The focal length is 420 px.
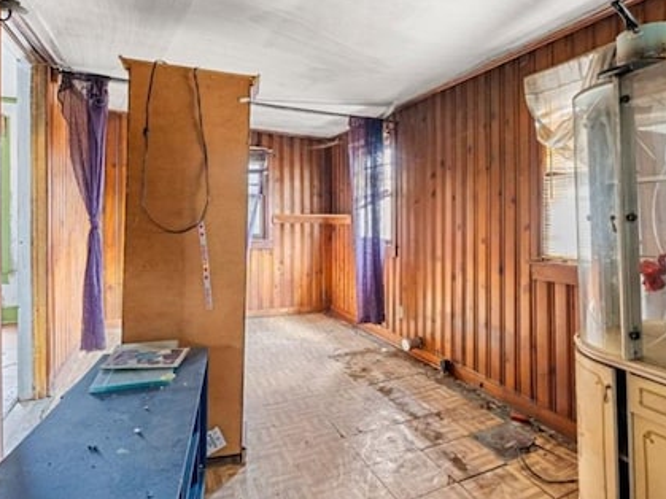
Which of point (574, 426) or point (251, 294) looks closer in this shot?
point (574, 426)

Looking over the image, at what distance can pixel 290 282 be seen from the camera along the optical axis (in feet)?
20.3

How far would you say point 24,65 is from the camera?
3.26 metres

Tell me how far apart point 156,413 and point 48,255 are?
2.44m

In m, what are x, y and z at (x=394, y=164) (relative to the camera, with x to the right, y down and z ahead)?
(0.67, -0.90, 4.33)

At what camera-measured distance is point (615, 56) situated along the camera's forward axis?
1.68m

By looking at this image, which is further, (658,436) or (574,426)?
(574,426)

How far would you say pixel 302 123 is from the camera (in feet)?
17.4

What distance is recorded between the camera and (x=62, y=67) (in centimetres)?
357

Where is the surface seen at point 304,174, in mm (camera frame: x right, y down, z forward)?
(-378, -1123, 6259)

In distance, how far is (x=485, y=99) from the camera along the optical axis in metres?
3.05

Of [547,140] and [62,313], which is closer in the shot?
[547,140]

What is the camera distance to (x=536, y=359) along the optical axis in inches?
106

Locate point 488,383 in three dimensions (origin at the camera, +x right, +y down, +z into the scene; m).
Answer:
(1.20, 1.02, 3.13)

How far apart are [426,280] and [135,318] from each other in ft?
8.21

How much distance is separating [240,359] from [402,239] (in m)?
2.40

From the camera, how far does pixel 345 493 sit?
2117 millimetres

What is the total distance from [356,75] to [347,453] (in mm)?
2714

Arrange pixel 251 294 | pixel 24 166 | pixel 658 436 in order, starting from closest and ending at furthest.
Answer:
pixel 658 436
pixel 24 166
pixel 251 294

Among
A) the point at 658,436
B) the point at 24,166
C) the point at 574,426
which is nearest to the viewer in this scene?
the point at 658,436

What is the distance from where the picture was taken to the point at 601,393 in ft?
5.47

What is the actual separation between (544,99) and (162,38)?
2520 mm

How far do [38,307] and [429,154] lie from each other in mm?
3279
